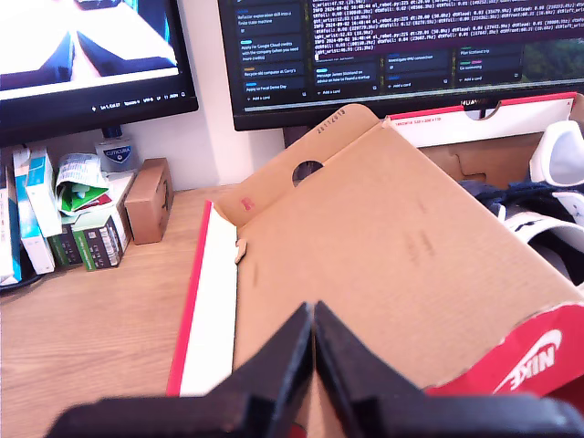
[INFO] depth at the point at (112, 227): 44 centimetres
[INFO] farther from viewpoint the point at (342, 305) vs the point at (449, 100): the point at (449, 100)
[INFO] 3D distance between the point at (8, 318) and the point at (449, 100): 50 centimetres
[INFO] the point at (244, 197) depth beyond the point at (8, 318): 10 centimetres
